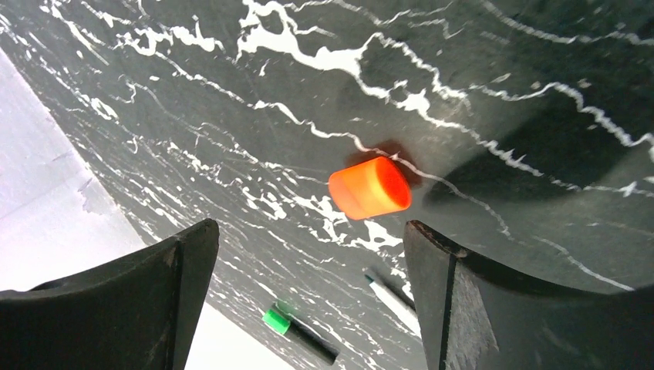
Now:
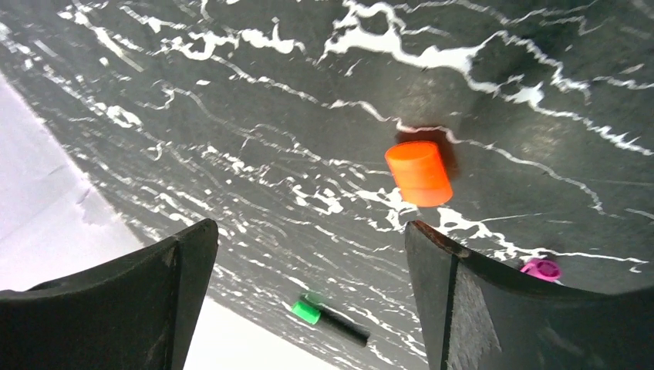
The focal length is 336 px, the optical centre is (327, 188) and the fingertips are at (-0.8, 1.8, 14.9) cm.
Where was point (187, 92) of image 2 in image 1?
[144, 87]
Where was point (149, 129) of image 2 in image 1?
[124, 122]
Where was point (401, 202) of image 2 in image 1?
[332, 212]
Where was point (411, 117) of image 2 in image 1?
[321, 121]
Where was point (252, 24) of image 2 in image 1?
[179, 21]
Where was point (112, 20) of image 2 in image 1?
[77, 14]
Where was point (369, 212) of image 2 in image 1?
[308, 220]
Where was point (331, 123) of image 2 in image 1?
[258, 125]
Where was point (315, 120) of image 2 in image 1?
[246, 121]
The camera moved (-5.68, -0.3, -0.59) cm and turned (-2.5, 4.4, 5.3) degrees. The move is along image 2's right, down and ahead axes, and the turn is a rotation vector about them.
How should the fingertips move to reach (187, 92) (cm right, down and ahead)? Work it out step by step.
Match in image 1: (144, 87)
Lens distortion: small
Without the rotation = (144, 87) rotated by (2.5, -4.4, -5.3) degrees = (96, 85)
Disparity in x = 96 − 187 = -91 px
Pixels from centre = 96 − 327 = -231 px
Depth = (focal length × move right − pixels from centre × move ahead) ÷ disparity = (336 × (-5.68) − (-231) × (-0.59)) ÷ (-91) = (-1908.48 − 136.29) ÷ (-91) = -2044.77 ÷ (-91) = 22.5 cm
Right of the camera = (x − centre x) × depth ÷ focal length = (187 − 327) × 22.5 ÷ 336 = -9.4 cm
Down from the camera = (y − centre y) × depth ÷ focal length = (92 − 188) × 22.5 ÷ 336 = -6.4 cm
From the fingertips = (right, down, depth) − fingertips = (-9.4, -6.4, 22.5) − (-0.8, 1.8, 14.9) = (-8.6, -8.2, 7.6) cm
Is that point where the fingertips would close? no
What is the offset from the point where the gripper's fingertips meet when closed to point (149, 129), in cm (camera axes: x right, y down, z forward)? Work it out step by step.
Match in image 1: (124, 122)
Lens distortion: small
Without the rotation = (124, 122) rotated by (2.5, -4.4, -5.3) degrees = (79, 124)
Disparity in x = 79 − 149 = -70 px
Pixels from centre = 79 − 327 = -248 px
Depth = (focal length × move right − pixels from centre × move ahead) ÷ disparity = (336 × (-5.68) − (-248) × (-0.59)) ÷ (-70) = (-1908.48 − 146.32) ÷ (-70) = -2054.8 ÷ (-70) = 29.4 cm
Right of the camera ≈ -15.8 cm
Down from the camera ≈ -5.3 cm
From the fingertips = (right, down, depth) − fingertips = (-15.8, -5.3, 29.4) − (-0.8, 1.8, 14.9) = (-15.0, -7.1, 14.5) cm
Is that point where the fingertips would close? no
